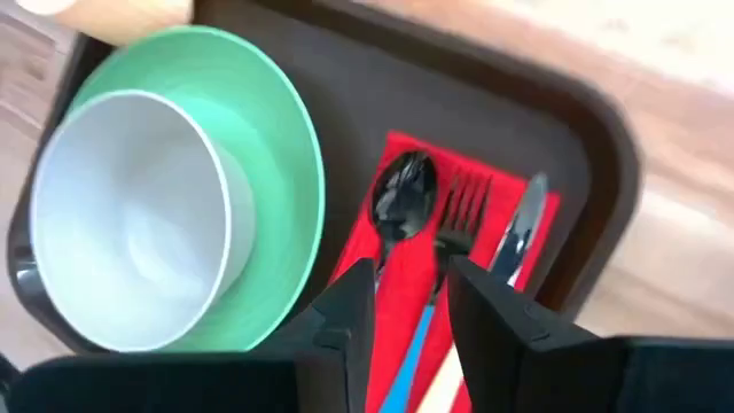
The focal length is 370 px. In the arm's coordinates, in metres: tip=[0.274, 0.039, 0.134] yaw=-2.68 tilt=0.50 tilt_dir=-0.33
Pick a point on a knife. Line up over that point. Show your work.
Knife: pixel (522, 224)
Where the gripper would land: (467, 234)
Offset right in the image ≈ 0.032 m
Offset up in the image ≈ 0.006 m
Image right, in the arm's axes = (cos(yaw), sin(yaw)) = (cos(-2.68), sin(-2.68)) = (-0.895, -0.445)
Image up, in the arm's axes = (-sin(yaw), cos(yaw)) = (0.445, -0.895)
Move = offset right · image right + offset up · image up = 0.032 · (-0.895, -0.445) + 0.006 · (0.445, -0.895) = (-0.026, -0.020) m
Goal = tip + move = (0.274, 0.039) + (-0.026, -0.020) = (0.248, 0.019) m
Distance to move = √((-0.026)² + (-0.020)²) = 0.033 m
Lined up already (within 0.02 m)? 0.033 ≥ 0.02, so no
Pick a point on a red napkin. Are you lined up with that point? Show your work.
Red napkin: pixel (395, 155)
Where the gripper would land: (467, 234)
Offset right in the image ≈ -0.049 m
Offset up in the image ≈ 0.052 m
Image right, in the arm's axes = (cos(yaw), sin(yaw)) = (cos(-2.68), sin(-2.68)) = (-0.895, -0.445)
Image up, in the arm's axes = (-sin(yaw), cos(yaw)) = (0.445, -0.895)
Move = offset right · image right + offset up · image up = -0.049 · (-0.895, -0.445) + 0.052 · (0.445, -0.895) = (0.067, -0.025) m
Goal = tip + move = (0.274, 0.039) + (0.067, -0.025) = (0.341, 0.014) m
Distance to move = √(0.067² + (-0.025)²) = 0.072 m
Lined up (within 0.02 m)? 0.072 ≥ 0.02, so no
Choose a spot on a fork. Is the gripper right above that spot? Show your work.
Fork: pixel (460, 212)
Where the gripper would land: (467, 234)
Offset right in the image ≈ -0.004 m
Offset up in the image ≈ 0.013 m
Image right, in the arm's axes = (cos(yaw), sin(yaw)) = (cos(-2.68), sin(-2.68)) = (-0.895, -0.445)
Image up, in the arm's axes = (-sin(yaw), cos(yaw)) = (0.445, -0.895)
Move = offset right · image right + offset up · image up = -0.004 · (-0.895, -0.445) + 0.013 · (0.445, -0.895) = (0.009, -0.010) m
Goal = tip + move = (0.274, 0.039) + (0.009, -0.010) = (0.283, 0.029) m
Distance to move = √(0.009² + (-0.010)²) = 0.013 m
Lined up (within 0.02 m)? 0.013 < 0.02, so yes
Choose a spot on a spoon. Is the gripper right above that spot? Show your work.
Spoon: pixel (404, 196)
Where the gripper would land: (467, 234)
Offset right in the image ≈ -0.039 m
Offset up in the image ≈ 0.024 m
Image right, in the arm's axes = (cos(yaw), sin(yaw)) = (cos(-2.68), sin(-2.68)) = (-0.895, -0.445)
Image up, in the arm's axes = (-sin(yaw), cos(yaw)) = (0.445, -0.895)
Move = offset right · image right + offset up · image up = -0.039 · (-0.895, -0.445) + 0.024 · (0.445, -0.895) = (0.046, -0.004) m
Goal = tip + move = (0.274, 0.039) + (0.046, -0.004) = (0.320, 0.035) m
Distance to move = √(0.046² + (-0.004)²) = 0.046 m
Lined up (within 0.02 m)? 0.046 ≥ 0.02, so no
